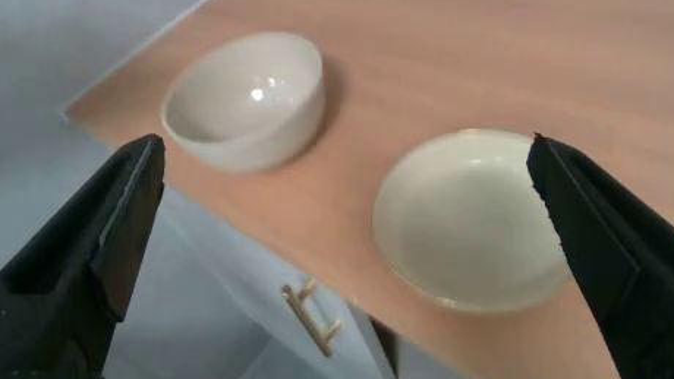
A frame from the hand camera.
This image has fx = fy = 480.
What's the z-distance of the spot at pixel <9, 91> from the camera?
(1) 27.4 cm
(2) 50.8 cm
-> 2
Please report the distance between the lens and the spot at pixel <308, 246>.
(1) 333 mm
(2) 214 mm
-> 1
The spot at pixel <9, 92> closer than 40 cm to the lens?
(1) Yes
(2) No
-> 2
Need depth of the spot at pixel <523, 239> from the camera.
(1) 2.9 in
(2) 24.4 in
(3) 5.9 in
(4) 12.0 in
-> 4
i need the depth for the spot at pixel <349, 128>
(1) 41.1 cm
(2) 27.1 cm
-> 1
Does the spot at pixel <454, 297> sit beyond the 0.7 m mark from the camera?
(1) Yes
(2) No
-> 2
